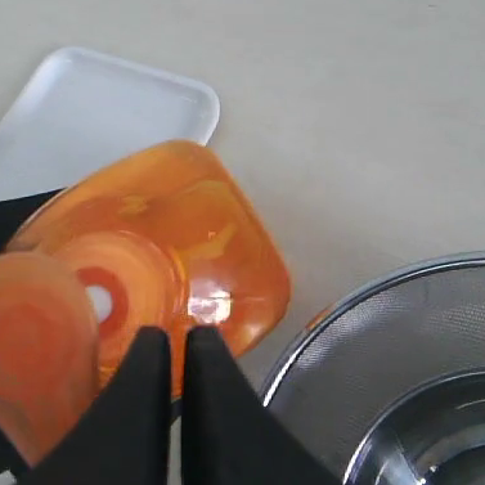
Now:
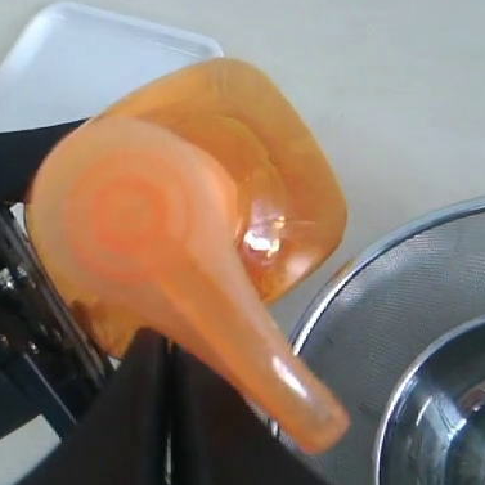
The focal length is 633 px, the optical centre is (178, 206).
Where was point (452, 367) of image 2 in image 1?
[411, 425]
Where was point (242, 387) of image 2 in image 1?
moved
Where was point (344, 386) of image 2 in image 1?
[314, 437]
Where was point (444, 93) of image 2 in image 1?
[426, 144]
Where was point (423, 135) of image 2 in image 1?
[405, 186]
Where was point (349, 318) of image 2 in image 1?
[319, 371]
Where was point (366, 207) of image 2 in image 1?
[348, 256]
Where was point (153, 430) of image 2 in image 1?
on the gripper
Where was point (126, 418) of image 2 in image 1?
on the gripper
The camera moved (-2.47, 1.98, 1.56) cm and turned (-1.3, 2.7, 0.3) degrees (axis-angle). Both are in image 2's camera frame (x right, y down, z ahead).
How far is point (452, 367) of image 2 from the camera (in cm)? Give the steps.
In image 1: (411, 425)
Lens distortion: small
Corrected for the turn = (411, 425) rotated by (1.3, -2.7, -0.3) degrees = (377, 405)
Disparity in x = 377 - 452 = -75 px
Pixels from centre = 377 - 178 = 199 px
Depth = (focal length × move right - pixels from centre × move ahead) / disparity = (633 × (-2.47) - 199 × 1.56) / (-75) = (-1563.51 - 310.44) / (-75) = -1873.95 / (-75) = 25.0 cm
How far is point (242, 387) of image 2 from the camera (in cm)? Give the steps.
In image 1: it moved, so can't triangulate
Depth by eye ≈ 9.3 cm
